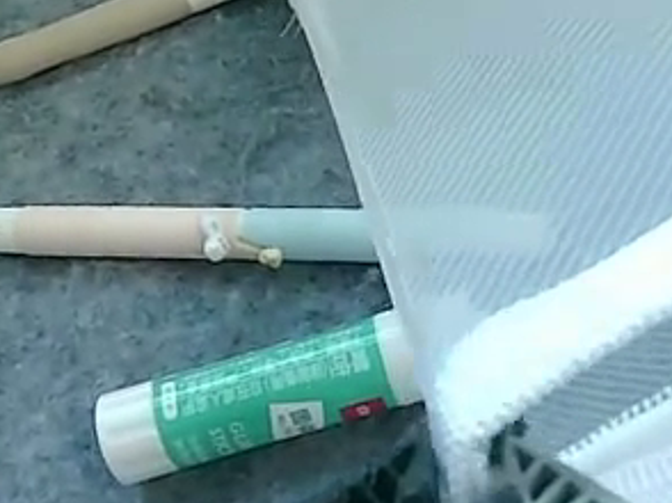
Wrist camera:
Which sits closer to the camera, the beige-and-pale-blue pen at column 172, row 229 or the beige pen at column 113, row 21, in this frame? Answer in a sentence.

Between the beige-and-pale-blue pen at column 172, row 229 and the beige pen at column 113, row 21, the lens is nearest to the beige-and-pale-blue pen.

I'd like to know which is nearer the camera: point column 213, row 291 or the green glue stick at column 254, row 401. Answer in a sentence.

Checking point column 213, row 291 against the green glue stick at column 254, row 401, the one with less depth is the green glue stick at column 254, row 401.

What is the distance between the camera and point column 264, row 501? Answer in a sentence.

The scene depth at point column 264, row 501 is 209mm.

Camera-to-point column 122, row 412 range? Answer in a sentence.

The camera sees point column 122, row 412 at a depth of 206mm.

How far is point column 213, row 291 located from point column 264, row 501? Answer in a sentence.

The distance separating point column 213, row 291 and point column 264, row 501 is roughly 53mm.

Now find how far point column 577, row 190 is from the green glue stick at column 254, row 401. Answer in a sentence.

The green glue stick at column 254, row 401 and point column 577, row 190 sit about 74mm from each other.

How far back from the lens is point column 275, row 104? Answer in a sentence.

The estimated depth of point column 275, row 104 from the camera is 268mm.

Let me know the depth of point column 538, row 218. Answer in a sentence.

Point column 538, row 218 lies at roughly 185mm from the camera.

